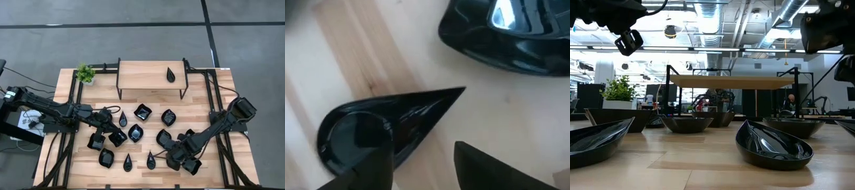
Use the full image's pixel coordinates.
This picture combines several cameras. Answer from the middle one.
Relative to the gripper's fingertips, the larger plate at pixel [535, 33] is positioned 5 centimetres right, 6 centimetres up and 0 centimetres forward.
